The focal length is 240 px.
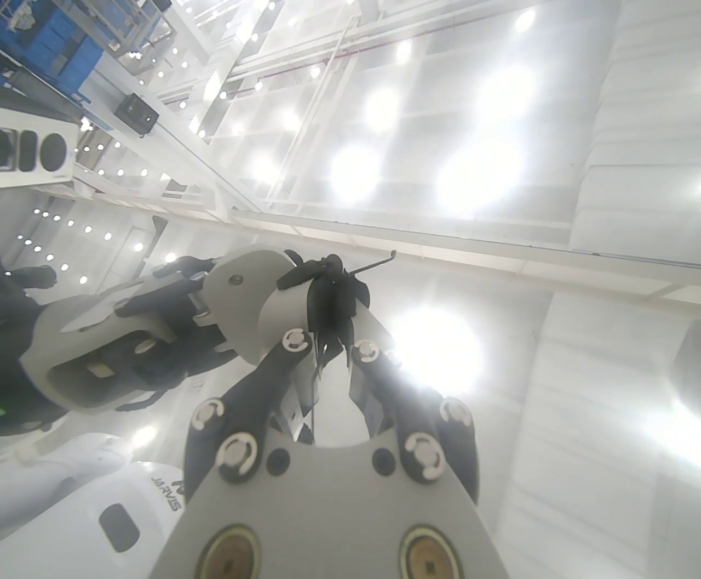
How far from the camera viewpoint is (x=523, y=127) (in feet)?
8.595

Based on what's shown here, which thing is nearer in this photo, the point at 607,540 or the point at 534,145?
the point at 607,540

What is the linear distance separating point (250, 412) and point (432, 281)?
2931 millimetres

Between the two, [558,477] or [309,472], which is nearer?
[309,472]

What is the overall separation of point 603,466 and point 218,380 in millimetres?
4051

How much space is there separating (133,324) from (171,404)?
495.9 centimetres

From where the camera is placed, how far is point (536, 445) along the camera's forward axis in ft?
5.159

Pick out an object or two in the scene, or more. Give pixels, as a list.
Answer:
- zip tie [372, 265]

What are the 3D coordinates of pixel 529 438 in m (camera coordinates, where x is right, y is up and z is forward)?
(1.265, -0.991, 1.604)

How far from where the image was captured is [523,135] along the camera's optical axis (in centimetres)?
259.4

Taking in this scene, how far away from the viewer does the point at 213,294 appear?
0.150 metres

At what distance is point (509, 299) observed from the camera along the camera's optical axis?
236.0cm

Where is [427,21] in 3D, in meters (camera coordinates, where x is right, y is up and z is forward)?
(1.453, 4.242, 3.905)

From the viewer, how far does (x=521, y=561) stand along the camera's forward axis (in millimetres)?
1410

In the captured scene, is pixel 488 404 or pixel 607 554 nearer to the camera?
pixel 607 554

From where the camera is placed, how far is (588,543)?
1.308 m

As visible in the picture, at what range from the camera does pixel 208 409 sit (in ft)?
0.243

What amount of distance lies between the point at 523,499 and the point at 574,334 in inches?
44.50
